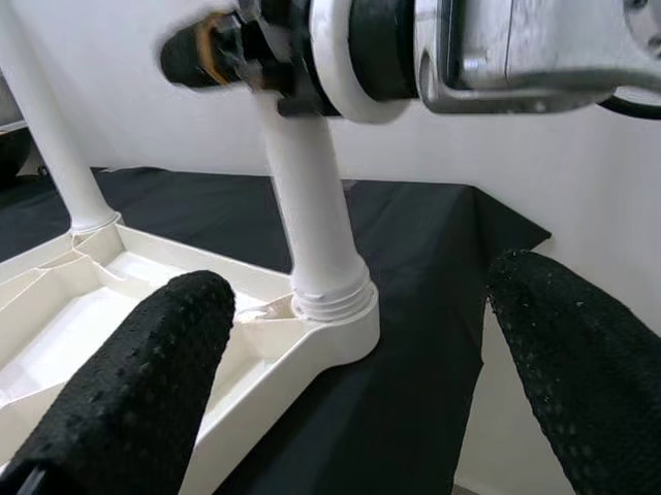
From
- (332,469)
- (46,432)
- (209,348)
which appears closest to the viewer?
(46,432)

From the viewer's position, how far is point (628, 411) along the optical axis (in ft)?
0.198

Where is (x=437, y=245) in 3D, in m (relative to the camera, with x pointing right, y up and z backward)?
(0.091, -0.001, -0.380)

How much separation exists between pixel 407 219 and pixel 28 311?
34.7cm

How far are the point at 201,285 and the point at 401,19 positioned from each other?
102 mm

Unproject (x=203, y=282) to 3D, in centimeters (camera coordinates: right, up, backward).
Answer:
(-2.8, -0.8, -9.0)

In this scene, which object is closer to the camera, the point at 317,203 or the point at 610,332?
the point at 610,332

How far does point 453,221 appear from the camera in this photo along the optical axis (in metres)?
0.423

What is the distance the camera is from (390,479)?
235mm

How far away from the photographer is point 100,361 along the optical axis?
0.214ft

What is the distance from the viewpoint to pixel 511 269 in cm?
9.2

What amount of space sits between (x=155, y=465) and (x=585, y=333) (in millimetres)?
70

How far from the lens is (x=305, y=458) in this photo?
0.206 meters

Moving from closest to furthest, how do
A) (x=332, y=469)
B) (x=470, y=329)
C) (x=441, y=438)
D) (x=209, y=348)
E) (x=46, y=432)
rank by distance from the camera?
(x=46, y=432)
(x=209, y=348)
(x=332, y=469)
(x=441, y=438)
(x=470, y=329)

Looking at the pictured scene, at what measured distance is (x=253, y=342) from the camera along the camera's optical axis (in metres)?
0.277

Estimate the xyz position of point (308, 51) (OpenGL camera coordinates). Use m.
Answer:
(-0.010, 0.069, -0.153)

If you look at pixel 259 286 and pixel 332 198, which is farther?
pixel 259 286

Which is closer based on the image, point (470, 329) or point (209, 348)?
point (209, 348)

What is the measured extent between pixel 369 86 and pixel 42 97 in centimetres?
39.6

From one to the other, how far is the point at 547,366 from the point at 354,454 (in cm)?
17.2

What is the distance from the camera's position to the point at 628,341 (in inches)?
2.55

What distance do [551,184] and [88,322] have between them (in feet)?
1.482

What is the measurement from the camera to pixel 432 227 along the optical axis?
0.408m
